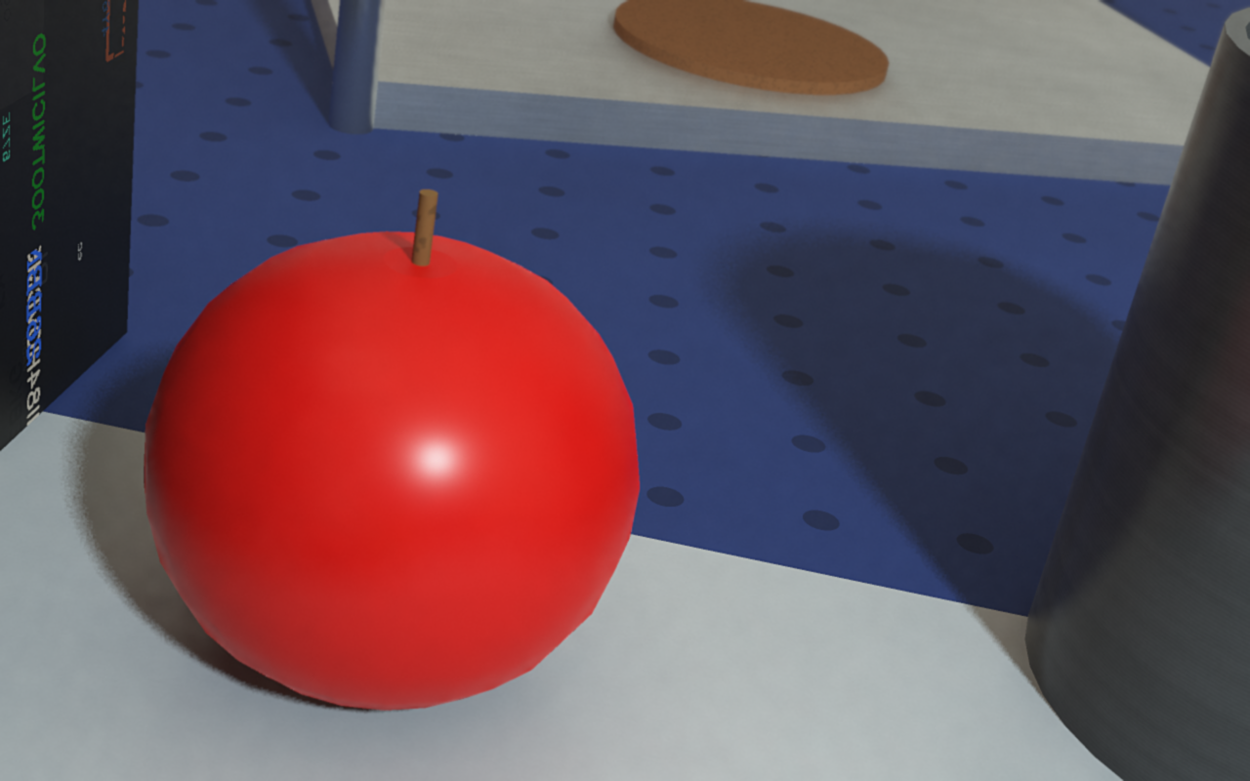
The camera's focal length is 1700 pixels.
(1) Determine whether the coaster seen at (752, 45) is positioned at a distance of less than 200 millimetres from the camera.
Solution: nope
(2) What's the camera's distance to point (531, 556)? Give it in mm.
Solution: 220 millimetres
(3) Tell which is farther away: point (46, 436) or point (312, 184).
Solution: point (312, 184)
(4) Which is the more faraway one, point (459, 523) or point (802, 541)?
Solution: point (802, 541)
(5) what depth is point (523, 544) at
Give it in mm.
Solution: 219 millimetres
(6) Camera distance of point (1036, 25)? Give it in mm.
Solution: 649 millimetres
